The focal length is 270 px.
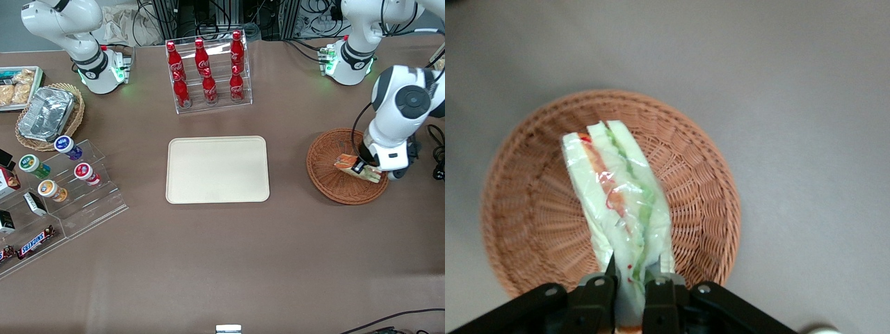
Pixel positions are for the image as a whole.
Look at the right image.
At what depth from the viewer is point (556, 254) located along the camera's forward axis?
34.9 centimetres

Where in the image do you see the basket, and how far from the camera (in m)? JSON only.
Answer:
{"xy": [532, 210], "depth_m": 0.345}

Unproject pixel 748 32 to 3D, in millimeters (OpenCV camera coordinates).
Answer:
(95, -165, 321)

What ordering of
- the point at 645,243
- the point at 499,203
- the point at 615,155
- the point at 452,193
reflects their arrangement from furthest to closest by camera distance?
1. the point at 452,193
2. the point at 499,203
3. the point at 615,155
4. the point at 645,243

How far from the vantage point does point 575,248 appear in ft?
1.126

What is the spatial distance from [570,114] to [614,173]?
161mm

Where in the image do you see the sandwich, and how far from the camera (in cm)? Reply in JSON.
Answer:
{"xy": [622, 205], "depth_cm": 15.1}

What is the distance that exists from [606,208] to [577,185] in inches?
1.20

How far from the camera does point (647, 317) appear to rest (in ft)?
0.284

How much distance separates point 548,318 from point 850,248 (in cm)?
36.9

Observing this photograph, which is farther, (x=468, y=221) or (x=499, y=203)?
(x=468, y=221)

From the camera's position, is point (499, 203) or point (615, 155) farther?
point (499, 203)

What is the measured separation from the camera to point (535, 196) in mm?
344

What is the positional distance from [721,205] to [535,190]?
0.233 m

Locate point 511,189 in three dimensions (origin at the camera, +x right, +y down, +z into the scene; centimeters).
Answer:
(-18.8, 2.3, 31.9)

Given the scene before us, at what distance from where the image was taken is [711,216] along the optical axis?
1.054 ft

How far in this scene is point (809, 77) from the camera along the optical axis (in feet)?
1.058

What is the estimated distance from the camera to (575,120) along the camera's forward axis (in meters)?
0.306

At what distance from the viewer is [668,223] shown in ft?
0.494
